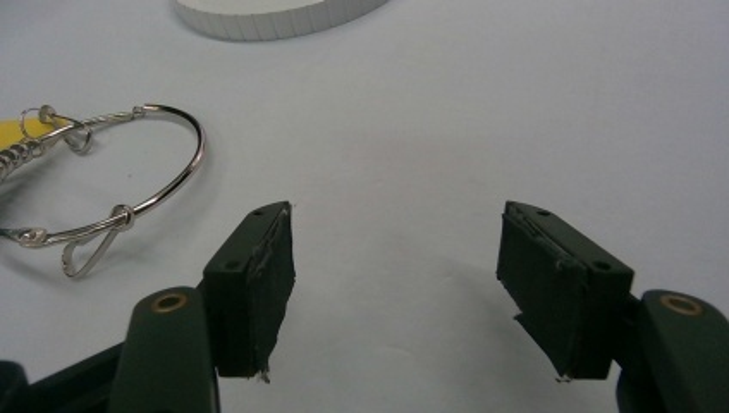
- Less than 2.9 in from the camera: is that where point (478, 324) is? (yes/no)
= No.
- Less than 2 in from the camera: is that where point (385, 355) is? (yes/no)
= No.
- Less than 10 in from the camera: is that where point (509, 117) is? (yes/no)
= Yes.
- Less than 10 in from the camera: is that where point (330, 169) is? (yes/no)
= Yes.
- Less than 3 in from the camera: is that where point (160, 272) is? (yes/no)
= No.
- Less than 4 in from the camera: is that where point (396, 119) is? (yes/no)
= No.
